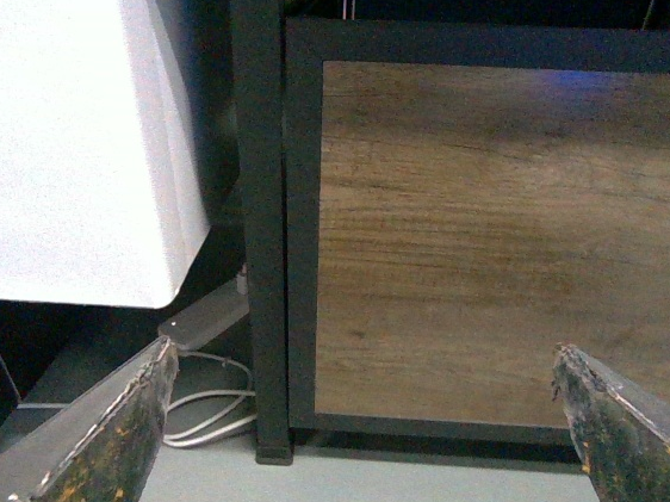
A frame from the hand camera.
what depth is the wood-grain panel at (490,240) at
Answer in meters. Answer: 0.41 metres
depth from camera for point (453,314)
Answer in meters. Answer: 0.46 metres
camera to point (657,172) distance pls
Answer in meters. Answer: 0.38 metres
